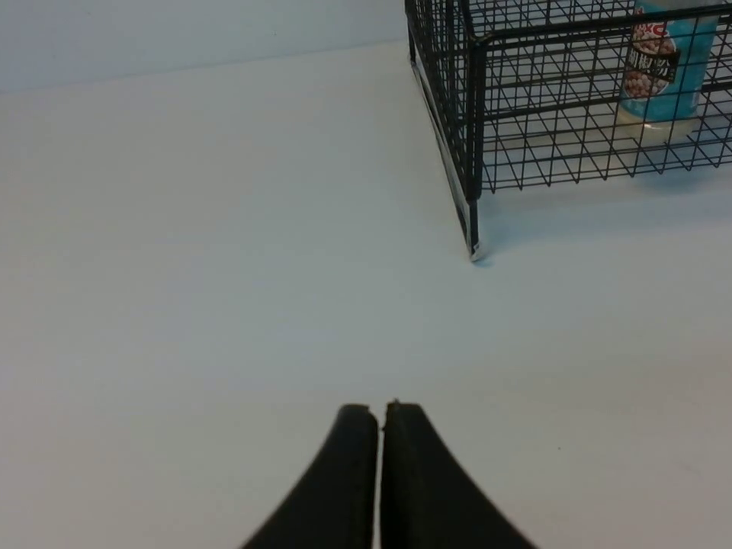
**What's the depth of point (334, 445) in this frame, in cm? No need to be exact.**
10 cm

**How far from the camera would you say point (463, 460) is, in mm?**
254 mm

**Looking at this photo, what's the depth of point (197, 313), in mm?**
326 mm

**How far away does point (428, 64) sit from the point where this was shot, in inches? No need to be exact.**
17 in

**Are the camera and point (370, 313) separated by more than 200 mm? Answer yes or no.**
Yes

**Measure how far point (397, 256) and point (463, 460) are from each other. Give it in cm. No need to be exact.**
12 cm

